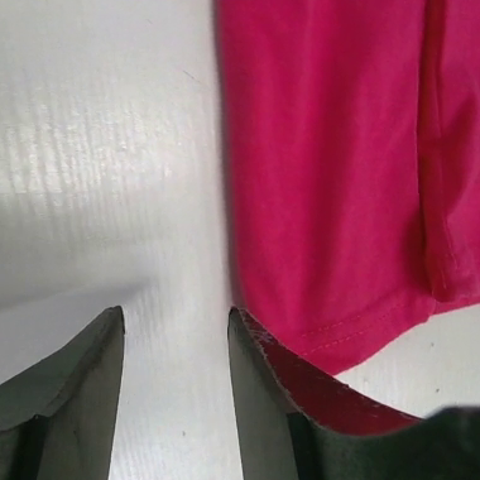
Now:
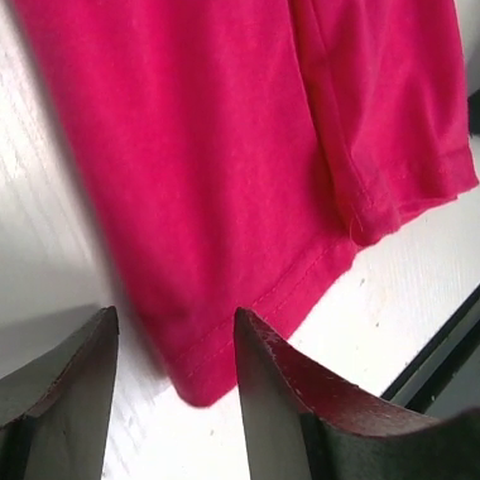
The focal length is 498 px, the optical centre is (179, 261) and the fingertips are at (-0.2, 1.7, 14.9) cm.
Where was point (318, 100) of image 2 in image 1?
[427, 172]
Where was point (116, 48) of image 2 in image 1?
[285, 97]
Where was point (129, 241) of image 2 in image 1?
[255, 242]
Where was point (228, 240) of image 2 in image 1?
[330, 264]
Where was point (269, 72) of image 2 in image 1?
[392, 141]
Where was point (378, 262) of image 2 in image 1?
[450, 331]
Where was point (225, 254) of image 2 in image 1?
[326, 275]
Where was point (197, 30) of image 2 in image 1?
[344, 97]
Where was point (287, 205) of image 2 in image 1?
[383, 251]
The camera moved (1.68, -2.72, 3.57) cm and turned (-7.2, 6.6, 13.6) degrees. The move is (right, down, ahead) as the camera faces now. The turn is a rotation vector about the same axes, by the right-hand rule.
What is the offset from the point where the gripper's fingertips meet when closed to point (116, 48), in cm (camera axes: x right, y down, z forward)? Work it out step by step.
Same point in image 1: (285, 97)
Lens distortion: small
Corrected for the turn = (285, 97) rotated by (7.2, -6.6, -13.6) degrees = (180, 13)
Shift in x = 180 - 116 = 64 px
Pixels from centre = 180 - 179 = 1 px
Depth = (focal length * move right - pixels from centre * move ahead) / shift = (498 * 1.68 - 1 * 3.57) / 64 = (836.64 - 3.57) / 64 = 833.07 / 64 = 13.0 cm
Right of the camera = (x - centre x) * depth / focal length = (116 - 179) * 13.0 / 498 = -1.6 cm
Down from the camera = (y - centre y) * depth / focal length = (48 - 261) * 13.0 / 498 = -5.6 cm
From the fingertips = (right, down, depth) - fingertips = (-1.6, -5.6, 13.0) - (-0.2, 1.7, 14.9) = (-1.4, -7.3, -1.9) cm
Between the fingers? no
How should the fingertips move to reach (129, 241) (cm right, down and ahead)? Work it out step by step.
Same point in image 1: (255, 242)
Lens distortion: small
Corrected for the turn = (255, 242) rotated by (7.2, -6.6, -13.6) degrees = (184, 169)
Shift in y = 169 - 241 = -72 px
Pixels from centre = 169 - 261 = -92 px
Depth = (focal length * move down - pixels from centre * move ahead) / shift = (498 * (-2.72) - (-92) * 3.57) / (-72) = (-1354.56 - (-328.44)) / (-72) = -1026.12 / (-72) = 14.3 cm
Right of the camera = (x - centre x) * depth / focal length = (129 - 179) * 14.3 / 498 = -1.4 cm
Down from the camera = (y - centre y) * depth / focal length = (241 - 261) * 14.3 / 498 = -0.6 cm
From the fingertips = (right, down, depth) - fingertips = (-1.4, -0.6, 14.3) - (-0.2, 1.7, 14.9) = (-1.2, -2.3, -0.6) cm
Between the fingers? no
